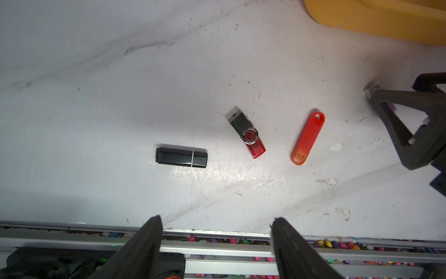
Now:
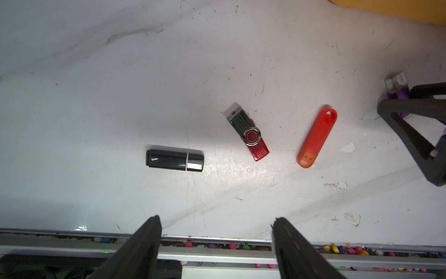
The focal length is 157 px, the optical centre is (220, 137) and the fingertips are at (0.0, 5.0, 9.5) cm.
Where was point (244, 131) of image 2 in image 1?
[244, 131]
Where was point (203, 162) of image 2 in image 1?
[207, 159]
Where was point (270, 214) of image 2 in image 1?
[267, 209]
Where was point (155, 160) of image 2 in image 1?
[164, 157]
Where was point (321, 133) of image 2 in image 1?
[311, 133]
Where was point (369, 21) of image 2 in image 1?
[349, 38]
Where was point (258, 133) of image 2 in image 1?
[256, 133]
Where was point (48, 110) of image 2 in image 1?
[68, 111]
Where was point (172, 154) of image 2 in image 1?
[179, 151]
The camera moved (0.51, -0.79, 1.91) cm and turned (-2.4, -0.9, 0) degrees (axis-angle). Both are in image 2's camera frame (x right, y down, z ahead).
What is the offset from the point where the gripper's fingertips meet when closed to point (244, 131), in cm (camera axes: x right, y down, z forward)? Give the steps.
Match in image 1: (244, 131)
Lens distortion: small
Without the rotation = (244, 131) rotated by (2.4, 0.9, 0) degrees = (247, 124)
Disparity in y = 124 - 131 = -7 px, too small to triangulate
Estimated depth ≈ 15.5 cm
Right of the camera = (x - centre x) * depth / focal length = (244 - 220) * 15.5 / 157 = 2.4 cm
Down from the camera = (y - centre y) * depth / focal length = (131 - 137) * 15.5 / 157 = -0.6 cm
From the fingertips = (right, down, depth) - fingertips = (2.4, -0.6, 15.5) - (0.0, 5.0, 9.5) = (2.4, -5.6, 6.0) cm
If I closed now, would that point be between the fingertips? no
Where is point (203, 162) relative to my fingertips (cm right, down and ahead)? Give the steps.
Match in image 1: (207, 159)
Lens distortion: small
Without the rotation = (207, 159) rotated by (2.4, 0.9, 0) degrees = (210, 152)
Disparity in y = 152 - 162 = -10 px
Pixels from centre = 152 - 137 = 15 px
Depth = (focal length * move down - pixels from centre * move ahead) / disparity = (157 * (-0.79) - 15 * 1.91) / (-10) = (-124.03 - 28.65) / (-10) = -152.68 / (-10) = 15.3 cm
Right of the camera = (x - centre x) * depth / focal length = (203 - 220) * 15.3 / 157 = -1.7 cm
Down from the camera = (y - centre y) * depth / focal length = (162 - 137) * 15.3 / 157 = 2.4 cm
From the fingertips = (right, down, depth) - fingertips = (-1.7, 2.4, 15.3) - (0.0, 5.0, 9.5) = (-1.7, -2.6, 5.8) cm
If I closed now, would that point be between the fingertips? no
